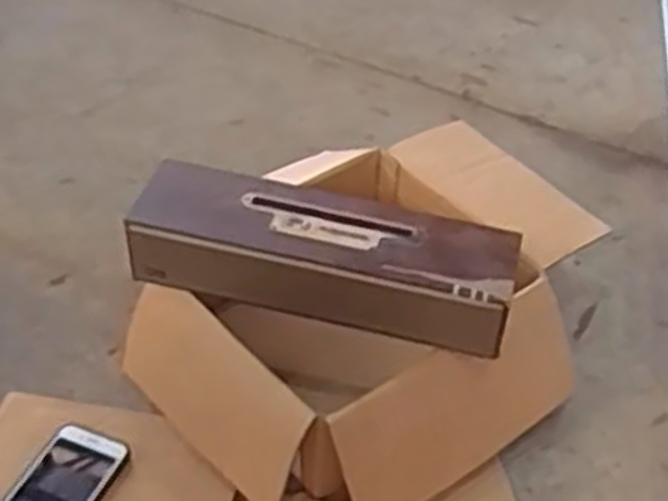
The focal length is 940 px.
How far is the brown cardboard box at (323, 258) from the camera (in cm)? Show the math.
Opposite edges: (126, 216), (513, 298)
Actual span ≈ 39.4 cm
Span in the image = √((513 − 126)² + (298 − 216)²) = 396 px
Depth = focal length × actual span ÷ span in the image = 940 × 39.4 ÷ 396 = 93.5 cm
